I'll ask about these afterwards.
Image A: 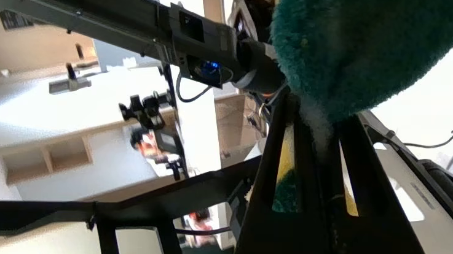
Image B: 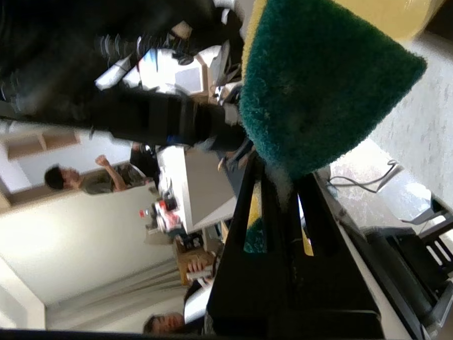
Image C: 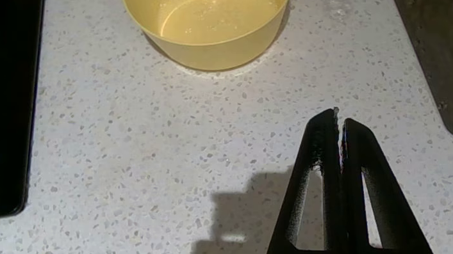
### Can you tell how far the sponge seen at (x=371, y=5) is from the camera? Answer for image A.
8.8 centimetres

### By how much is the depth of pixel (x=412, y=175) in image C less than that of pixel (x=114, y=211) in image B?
375.0 centimetres

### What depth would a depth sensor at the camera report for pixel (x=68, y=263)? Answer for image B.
418.1 centimetres

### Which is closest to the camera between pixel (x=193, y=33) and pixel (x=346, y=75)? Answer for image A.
pixel (x=346, y=75)

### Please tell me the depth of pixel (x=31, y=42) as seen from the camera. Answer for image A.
332.1 centimetres

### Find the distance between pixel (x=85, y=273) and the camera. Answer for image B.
439.1 centimetres

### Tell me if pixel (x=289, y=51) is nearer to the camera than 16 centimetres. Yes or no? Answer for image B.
yes

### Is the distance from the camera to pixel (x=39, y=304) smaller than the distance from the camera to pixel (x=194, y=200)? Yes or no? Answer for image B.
no

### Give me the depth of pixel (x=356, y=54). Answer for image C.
31.3 centimetres

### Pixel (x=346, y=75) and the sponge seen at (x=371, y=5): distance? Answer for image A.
1.7 centimetres

